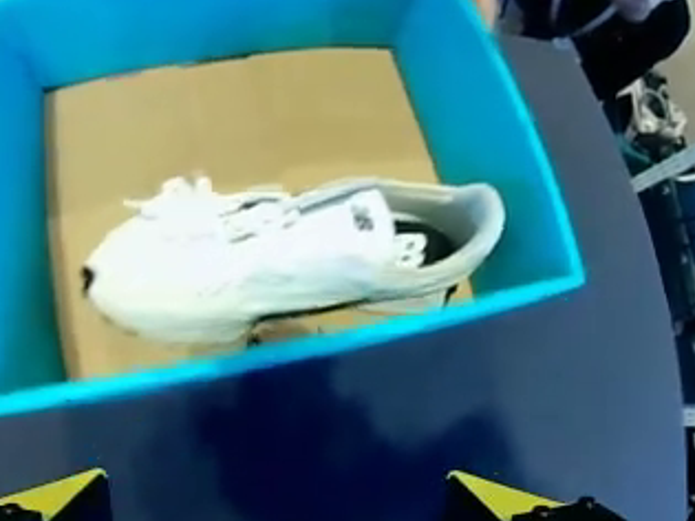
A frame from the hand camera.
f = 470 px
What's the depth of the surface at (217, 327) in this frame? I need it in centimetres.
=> It's roughly 30.9 centimetres from the lens.
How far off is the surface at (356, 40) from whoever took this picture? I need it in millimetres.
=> Close to 444 millimetres.
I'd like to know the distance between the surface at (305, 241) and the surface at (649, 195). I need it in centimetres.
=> ~144.7 centimetres
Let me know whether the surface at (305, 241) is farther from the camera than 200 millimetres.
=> yep
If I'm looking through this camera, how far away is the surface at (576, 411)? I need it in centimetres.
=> Its depth is about 42.6 centimetres.
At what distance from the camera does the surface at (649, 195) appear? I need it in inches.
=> Somewhere near 50.6 inches.
